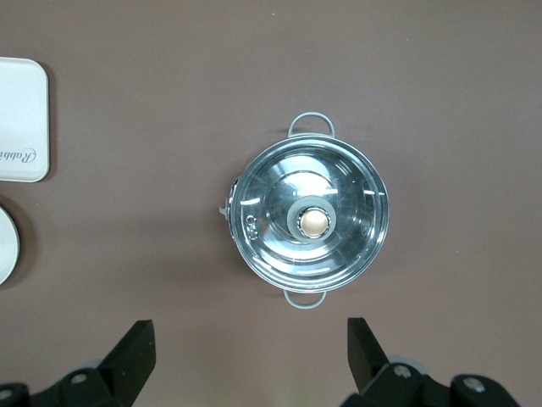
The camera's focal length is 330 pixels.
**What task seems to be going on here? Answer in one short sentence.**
The gripper is held open above a tabletop, perhaps about to pick something up, but the exact task isn't clear.

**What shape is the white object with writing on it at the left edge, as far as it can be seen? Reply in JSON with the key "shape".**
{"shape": "rectangle with rounded corners"}

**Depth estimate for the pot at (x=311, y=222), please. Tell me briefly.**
From the lens, the pot at (x=311, y=222) is about 44.4 cm away.

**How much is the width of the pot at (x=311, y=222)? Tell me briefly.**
Side to side, the width of the pot at (x=311, y=222) is about 24.1 cm.

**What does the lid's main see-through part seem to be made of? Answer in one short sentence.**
It seems to be made of clear glass.

